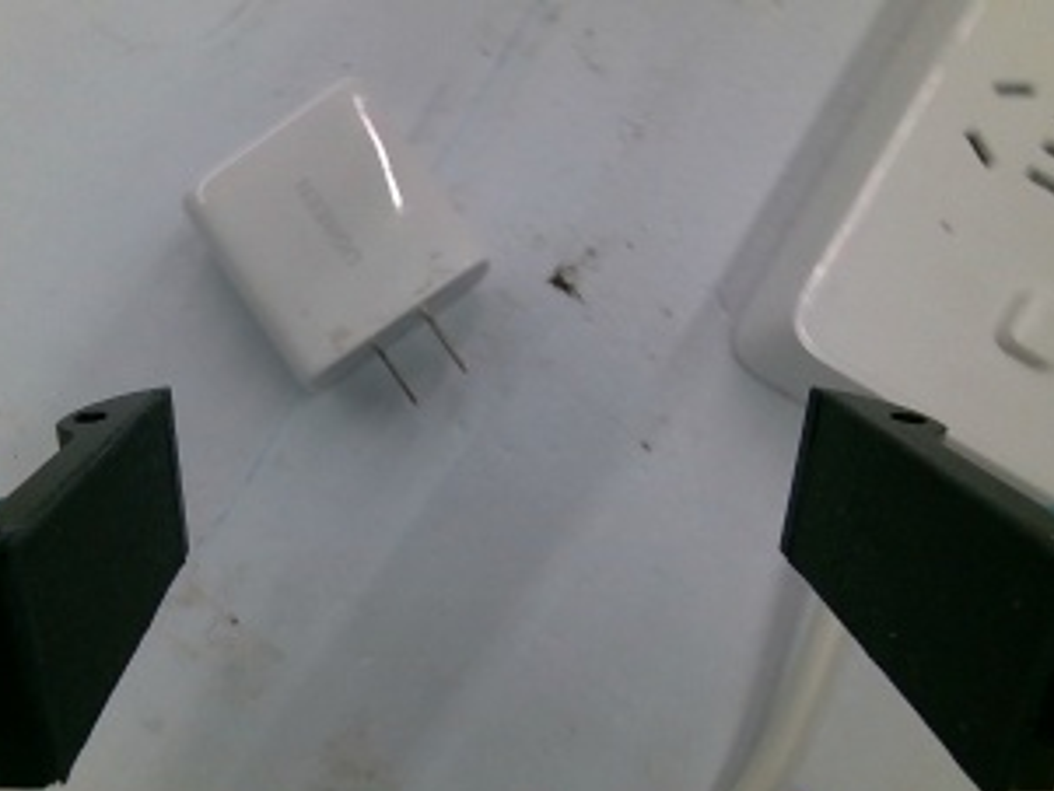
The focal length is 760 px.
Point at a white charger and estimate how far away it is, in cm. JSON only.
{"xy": [327, 218], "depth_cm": 15.5}
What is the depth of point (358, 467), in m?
0.18
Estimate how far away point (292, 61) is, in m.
0.18
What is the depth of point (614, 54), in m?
0.18
